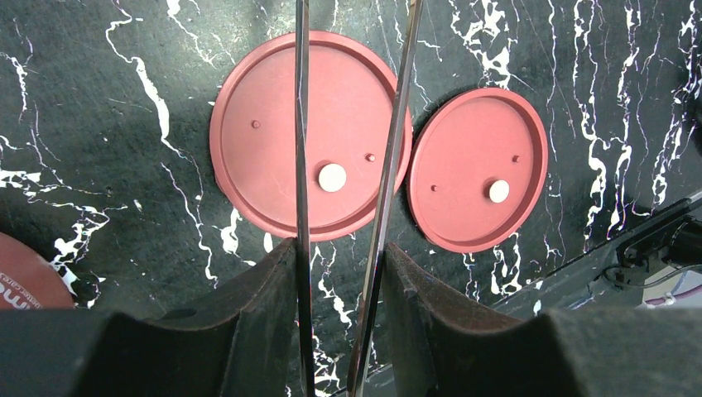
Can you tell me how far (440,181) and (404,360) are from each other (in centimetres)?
24.0

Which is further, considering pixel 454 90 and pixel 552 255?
pixel 552 255

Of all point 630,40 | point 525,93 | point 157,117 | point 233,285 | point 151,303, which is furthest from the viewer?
point 630,40

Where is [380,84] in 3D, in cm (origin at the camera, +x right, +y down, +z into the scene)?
(2.6, -8.6, 26.3)

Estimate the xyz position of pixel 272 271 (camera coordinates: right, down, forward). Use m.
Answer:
(-0.021, 0.020, 0.104)

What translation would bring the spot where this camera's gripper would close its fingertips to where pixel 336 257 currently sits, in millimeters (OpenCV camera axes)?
(-4, 28, 146)

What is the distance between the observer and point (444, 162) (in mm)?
304

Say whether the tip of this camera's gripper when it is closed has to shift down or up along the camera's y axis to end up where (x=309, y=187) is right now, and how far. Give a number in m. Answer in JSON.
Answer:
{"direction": "up", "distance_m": 0.028}

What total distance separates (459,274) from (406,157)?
0.472 feet

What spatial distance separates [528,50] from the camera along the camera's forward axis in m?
0.306

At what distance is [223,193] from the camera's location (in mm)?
249

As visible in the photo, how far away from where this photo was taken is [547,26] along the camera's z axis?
30.6cm

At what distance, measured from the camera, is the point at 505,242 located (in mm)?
361

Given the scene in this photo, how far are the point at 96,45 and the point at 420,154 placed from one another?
0.734 ft

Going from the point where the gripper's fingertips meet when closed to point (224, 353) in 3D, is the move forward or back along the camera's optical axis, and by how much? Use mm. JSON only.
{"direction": "back", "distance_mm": 94}

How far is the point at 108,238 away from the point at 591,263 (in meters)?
0.498

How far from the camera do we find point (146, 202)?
0.763 feet

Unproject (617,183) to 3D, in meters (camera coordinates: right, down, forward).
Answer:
(0.308, -0.021, 0.399)

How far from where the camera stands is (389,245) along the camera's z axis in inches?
5.22

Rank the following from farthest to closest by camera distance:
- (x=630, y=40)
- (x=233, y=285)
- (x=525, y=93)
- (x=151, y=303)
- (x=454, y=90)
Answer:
(x=630, y=40), (x=525, y=93), (x=454, y=90), (x=151, y=303), (x=233, y=285)

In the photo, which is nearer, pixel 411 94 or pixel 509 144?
pixel 411 94

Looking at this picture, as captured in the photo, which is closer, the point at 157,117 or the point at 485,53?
the point at 157,117

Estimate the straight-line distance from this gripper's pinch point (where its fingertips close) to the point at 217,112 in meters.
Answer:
0.129

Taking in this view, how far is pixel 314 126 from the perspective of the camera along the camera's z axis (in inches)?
10.06

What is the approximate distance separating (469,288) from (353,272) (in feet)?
0.444

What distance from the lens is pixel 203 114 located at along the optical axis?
9.06 inches

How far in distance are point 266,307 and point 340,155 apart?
194 mm
